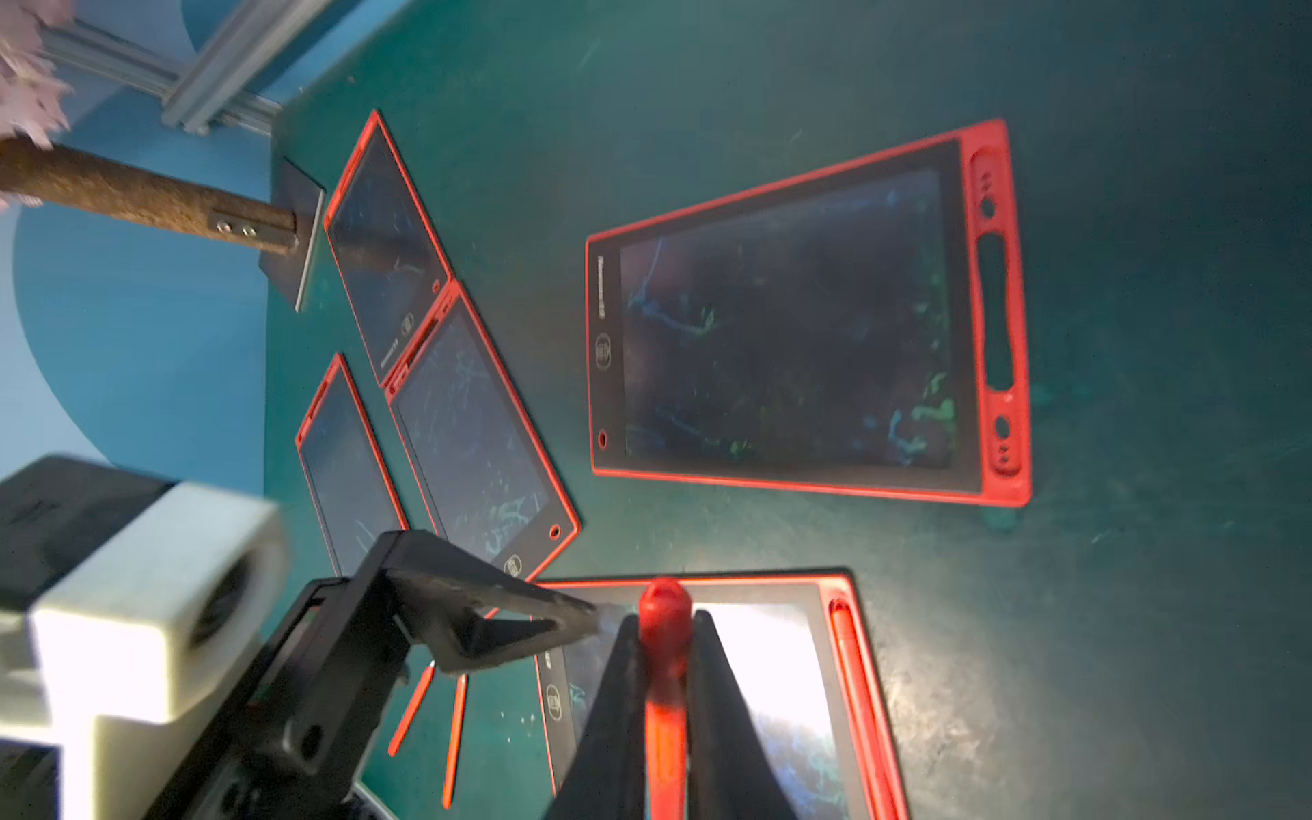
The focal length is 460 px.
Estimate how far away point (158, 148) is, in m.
0.557
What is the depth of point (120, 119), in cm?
53.4
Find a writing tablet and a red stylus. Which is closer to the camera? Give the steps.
Writing tablet: at (802, 334), depth ≈ 22.8 cm
Red stylus: at (664, 682), depth ≈ 9.0 cm
Depths: 9.0 < 22.8
Answer: red stylus
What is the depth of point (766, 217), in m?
0.240
